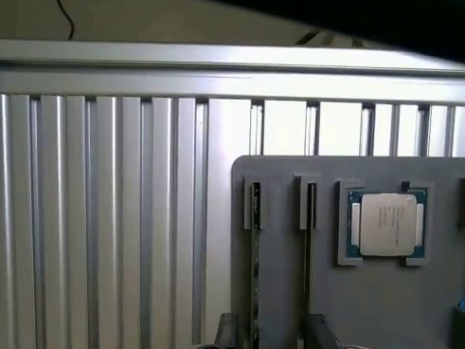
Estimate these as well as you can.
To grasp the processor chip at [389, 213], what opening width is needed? I'd say 38 mm.
